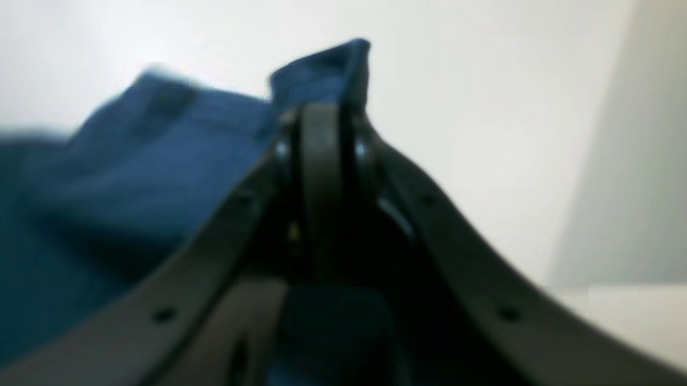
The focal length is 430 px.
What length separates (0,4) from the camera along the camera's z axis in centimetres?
22.1

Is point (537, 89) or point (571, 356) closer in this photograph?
point (571, 356)

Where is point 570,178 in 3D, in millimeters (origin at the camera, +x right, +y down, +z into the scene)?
(144, -10, 272)

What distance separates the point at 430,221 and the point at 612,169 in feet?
0.85

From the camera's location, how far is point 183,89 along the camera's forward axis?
0.738 feet

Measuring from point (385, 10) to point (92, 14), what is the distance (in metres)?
0.17

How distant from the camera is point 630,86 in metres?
0.30

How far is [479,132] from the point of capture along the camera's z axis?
266 mm

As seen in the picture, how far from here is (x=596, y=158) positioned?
280 mm

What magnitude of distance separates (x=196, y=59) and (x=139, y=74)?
31 mm

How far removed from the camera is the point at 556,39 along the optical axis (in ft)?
0.98

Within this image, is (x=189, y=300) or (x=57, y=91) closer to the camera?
(x=189, y=300)

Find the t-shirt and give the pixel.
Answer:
(322, 70)

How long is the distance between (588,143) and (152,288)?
292mm

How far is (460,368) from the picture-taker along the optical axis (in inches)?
2.57

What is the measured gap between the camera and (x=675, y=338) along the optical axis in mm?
260

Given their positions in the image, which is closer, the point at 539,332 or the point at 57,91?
the point at 539,332

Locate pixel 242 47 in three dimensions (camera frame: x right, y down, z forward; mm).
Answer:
(-59, -86, 245)
